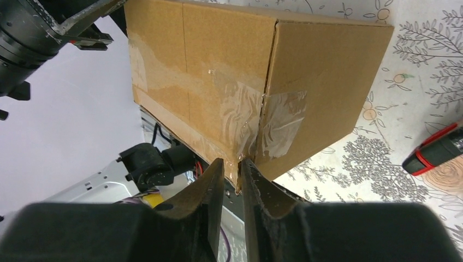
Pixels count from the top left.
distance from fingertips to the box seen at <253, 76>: 5cm.
